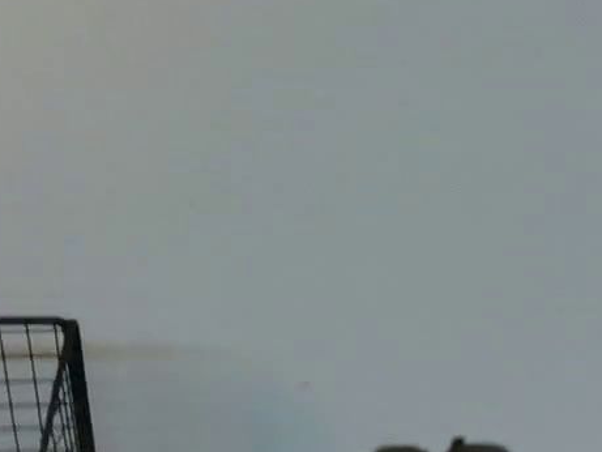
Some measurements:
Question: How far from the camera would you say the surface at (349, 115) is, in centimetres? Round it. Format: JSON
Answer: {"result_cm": 55}

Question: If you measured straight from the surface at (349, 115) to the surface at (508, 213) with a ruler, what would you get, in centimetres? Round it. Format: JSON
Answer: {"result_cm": 9}

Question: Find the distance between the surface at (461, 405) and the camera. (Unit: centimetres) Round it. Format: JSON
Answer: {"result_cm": 62}

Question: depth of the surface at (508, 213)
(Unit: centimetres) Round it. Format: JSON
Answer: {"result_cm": 57}

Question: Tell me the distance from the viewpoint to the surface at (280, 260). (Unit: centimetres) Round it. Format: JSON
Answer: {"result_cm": 59}

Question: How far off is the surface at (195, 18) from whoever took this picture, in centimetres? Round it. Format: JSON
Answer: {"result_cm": 53}

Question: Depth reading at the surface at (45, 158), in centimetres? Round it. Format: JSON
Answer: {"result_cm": 57}

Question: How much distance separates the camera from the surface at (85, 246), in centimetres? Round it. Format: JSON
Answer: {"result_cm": 60}

